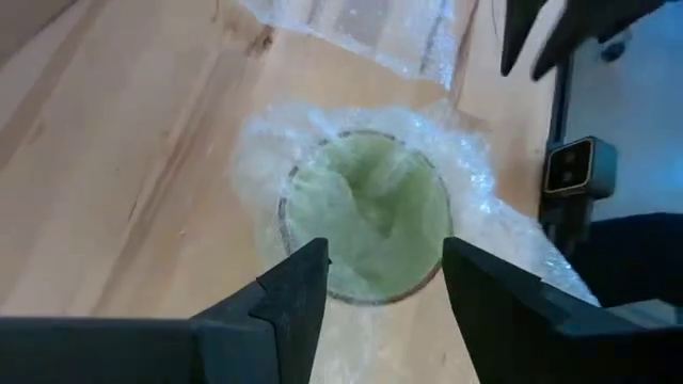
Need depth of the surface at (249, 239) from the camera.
The surface at (249, 239) sits about 9.8 in away.

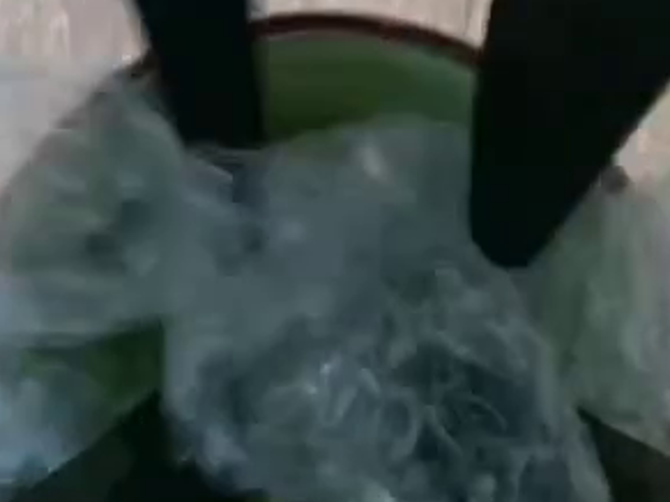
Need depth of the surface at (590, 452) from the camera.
The surface at (590, 452) sits about 2.9 in away.

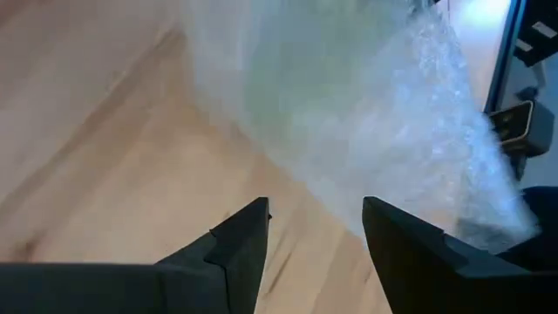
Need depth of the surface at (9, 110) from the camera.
The surface at (9, 110) sits about 7.4 in away.

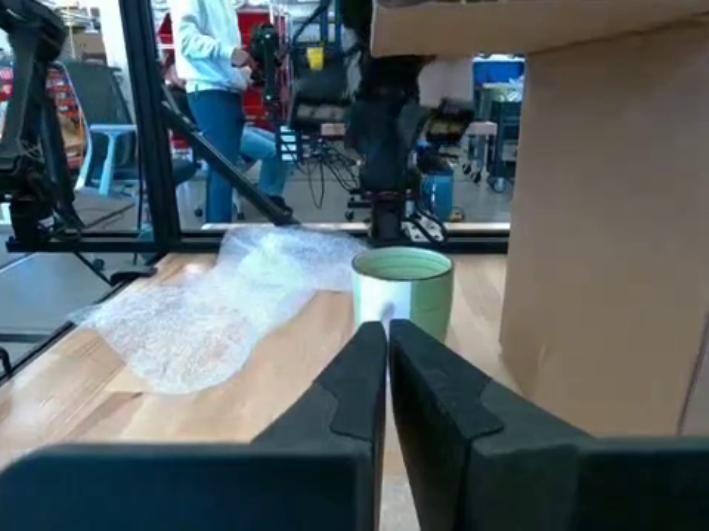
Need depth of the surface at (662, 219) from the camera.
The surface at (662, 219) sits about 8.6 in away.

